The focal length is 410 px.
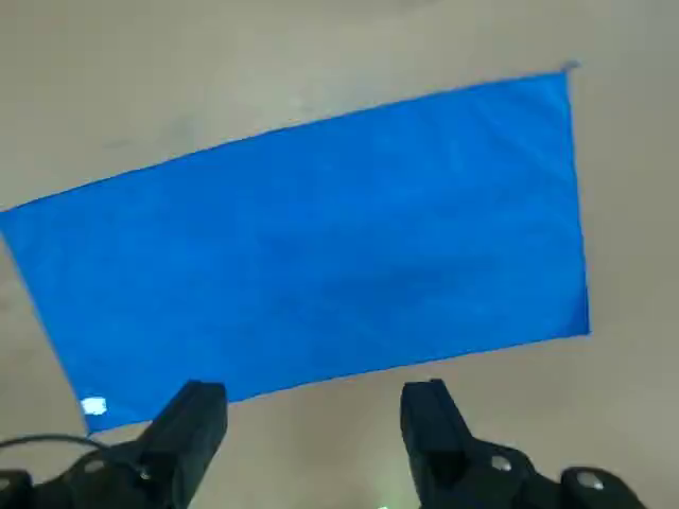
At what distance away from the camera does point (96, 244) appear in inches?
21.24

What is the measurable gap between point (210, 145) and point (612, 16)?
492 millimetres

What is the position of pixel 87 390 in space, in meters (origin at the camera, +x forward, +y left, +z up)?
(0.595, 0.373, -0.193)

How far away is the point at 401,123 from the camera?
495 millimetres

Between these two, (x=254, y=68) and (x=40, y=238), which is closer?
(x=254, y=68)

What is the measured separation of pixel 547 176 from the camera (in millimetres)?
506

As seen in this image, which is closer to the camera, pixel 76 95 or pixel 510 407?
pixel 76 95

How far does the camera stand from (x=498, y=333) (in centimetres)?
56.0

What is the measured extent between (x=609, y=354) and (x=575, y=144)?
29.4 centimetres

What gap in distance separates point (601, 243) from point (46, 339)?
0.77m

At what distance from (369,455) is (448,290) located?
0.28m

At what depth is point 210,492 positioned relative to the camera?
64.0cm

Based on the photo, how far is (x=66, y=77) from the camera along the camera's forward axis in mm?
491

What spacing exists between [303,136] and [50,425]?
22.57 inches

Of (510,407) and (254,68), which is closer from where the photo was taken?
(254,68)

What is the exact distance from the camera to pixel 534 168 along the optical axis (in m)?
0.50

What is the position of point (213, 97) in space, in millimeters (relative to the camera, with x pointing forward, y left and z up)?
(494, 156, 196)

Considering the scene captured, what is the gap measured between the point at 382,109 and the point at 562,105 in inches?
8.47

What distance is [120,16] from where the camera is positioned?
0.47 m

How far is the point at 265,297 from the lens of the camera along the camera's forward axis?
553mm

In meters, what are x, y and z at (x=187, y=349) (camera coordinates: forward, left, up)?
(0.574, 0.218, -0.127)
